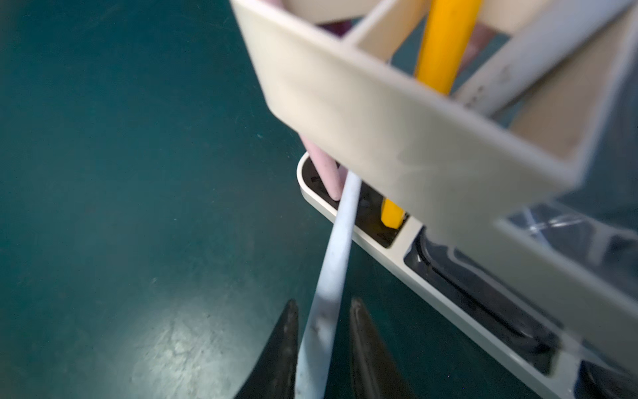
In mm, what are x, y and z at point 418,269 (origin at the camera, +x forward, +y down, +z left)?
(113, 39, -50)

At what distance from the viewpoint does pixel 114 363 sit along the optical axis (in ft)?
0.391

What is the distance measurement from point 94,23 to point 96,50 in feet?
0.140

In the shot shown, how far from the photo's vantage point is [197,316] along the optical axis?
0.411 feet

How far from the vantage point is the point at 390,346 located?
0.378 feet

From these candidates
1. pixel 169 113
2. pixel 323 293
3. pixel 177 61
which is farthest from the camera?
pixel 177 61

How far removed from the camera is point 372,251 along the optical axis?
124mm

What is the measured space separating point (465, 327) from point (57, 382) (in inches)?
8.34

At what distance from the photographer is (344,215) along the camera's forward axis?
0.371 ft

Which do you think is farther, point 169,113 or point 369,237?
point 169,113

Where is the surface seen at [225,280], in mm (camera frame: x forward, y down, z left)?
(132, 52, 56)

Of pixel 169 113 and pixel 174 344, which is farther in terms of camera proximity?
pixel 169 113

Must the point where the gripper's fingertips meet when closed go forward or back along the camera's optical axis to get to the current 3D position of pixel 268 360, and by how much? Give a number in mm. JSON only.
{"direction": "back", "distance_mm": 31}

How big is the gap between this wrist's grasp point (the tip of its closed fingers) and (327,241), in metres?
0.046

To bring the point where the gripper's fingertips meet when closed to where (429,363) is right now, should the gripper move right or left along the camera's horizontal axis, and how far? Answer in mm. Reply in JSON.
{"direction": "right", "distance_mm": 55}

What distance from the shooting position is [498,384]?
0.107 meters

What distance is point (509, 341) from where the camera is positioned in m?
0.100

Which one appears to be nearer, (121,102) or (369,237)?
(369,237)

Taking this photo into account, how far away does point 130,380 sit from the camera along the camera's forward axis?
0.382 feet

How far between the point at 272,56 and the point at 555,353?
15.5 cm

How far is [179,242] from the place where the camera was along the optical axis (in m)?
0.141

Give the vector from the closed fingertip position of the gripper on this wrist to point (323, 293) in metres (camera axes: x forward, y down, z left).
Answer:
(0.001, -0.008, -0.001)

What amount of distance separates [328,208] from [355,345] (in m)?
0.065

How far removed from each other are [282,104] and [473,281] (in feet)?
0.382

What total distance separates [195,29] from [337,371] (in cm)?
28.2

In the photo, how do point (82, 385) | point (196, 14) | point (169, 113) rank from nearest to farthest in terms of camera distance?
point (82, 385)
point (169, 113)
point (196, 14)

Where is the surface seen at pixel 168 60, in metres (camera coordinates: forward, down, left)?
(0.203, -0.107, 0.138)
